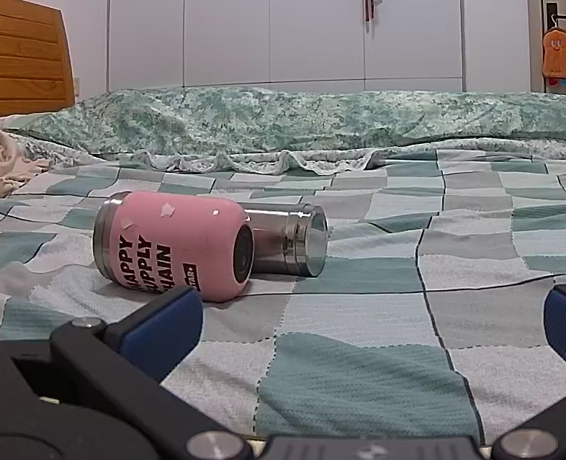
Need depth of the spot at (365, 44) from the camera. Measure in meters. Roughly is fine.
2.2 meters
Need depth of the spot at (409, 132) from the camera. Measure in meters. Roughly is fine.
1.1 meters
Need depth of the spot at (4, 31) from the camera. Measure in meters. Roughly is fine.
1.7 meters
